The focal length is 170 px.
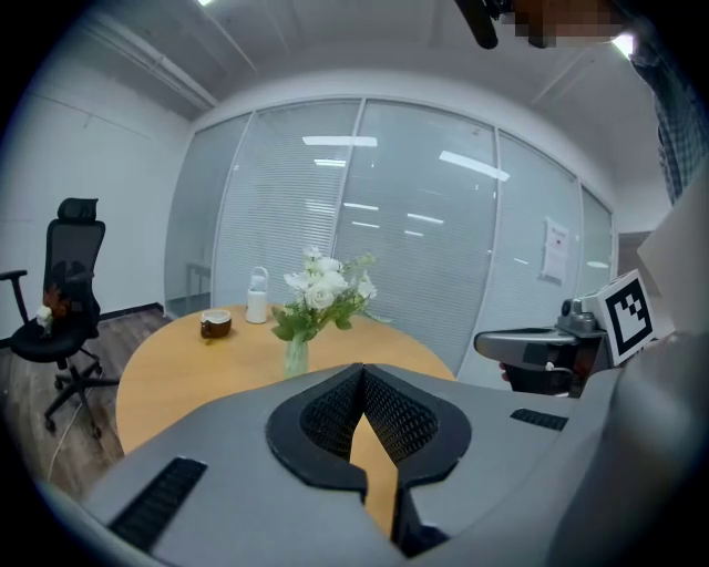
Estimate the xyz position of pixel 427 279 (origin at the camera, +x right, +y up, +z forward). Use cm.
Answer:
(44.5, 1.5, 102.3)

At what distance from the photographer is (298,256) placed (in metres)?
1.113

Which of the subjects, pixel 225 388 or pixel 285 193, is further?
pixel 285 193

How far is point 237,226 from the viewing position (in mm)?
1164

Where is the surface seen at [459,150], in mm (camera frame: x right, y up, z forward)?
(728, 946, 903)

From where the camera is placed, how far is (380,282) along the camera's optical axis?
3.490 ft

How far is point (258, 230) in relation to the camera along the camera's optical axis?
1140mm

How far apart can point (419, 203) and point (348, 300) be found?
981 mm

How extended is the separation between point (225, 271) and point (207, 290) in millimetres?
352

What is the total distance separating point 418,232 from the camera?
1003 mm

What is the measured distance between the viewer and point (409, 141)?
0.943 meters

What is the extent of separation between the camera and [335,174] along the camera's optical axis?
1030 mm

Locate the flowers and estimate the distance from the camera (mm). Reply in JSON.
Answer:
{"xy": [325, 287], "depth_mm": 240}

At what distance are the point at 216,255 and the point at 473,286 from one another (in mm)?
2051

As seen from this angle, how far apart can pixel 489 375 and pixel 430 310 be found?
2.612 feet

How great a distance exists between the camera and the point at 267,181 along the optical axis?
1.096m

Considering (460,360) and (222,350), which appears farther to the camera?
(460,360)

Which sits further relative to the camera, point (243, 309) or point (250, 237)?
point (250, 237)
